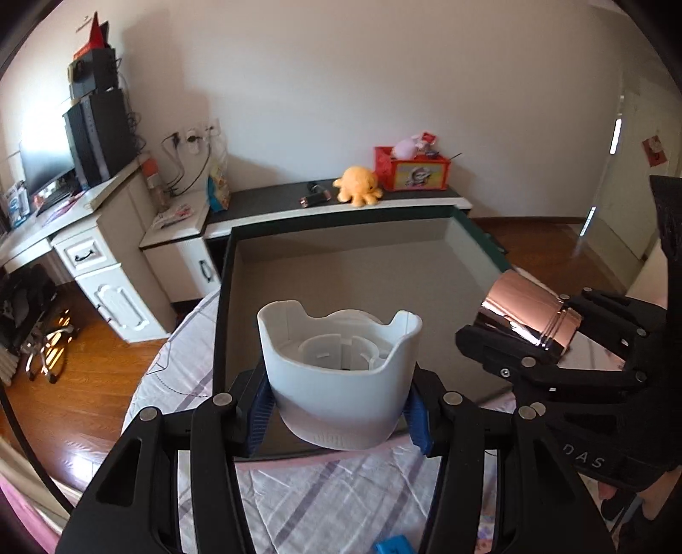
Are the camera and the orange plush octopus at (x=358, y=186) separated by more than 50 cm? Yes
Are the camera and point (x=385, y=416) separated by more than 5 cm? Yes
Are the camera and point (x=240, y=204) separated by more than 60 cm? Yes
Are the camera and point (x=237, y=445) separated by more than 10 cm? No
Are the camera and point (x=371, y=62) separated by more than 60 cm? Yes
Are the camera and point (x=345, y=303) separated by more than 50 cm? No
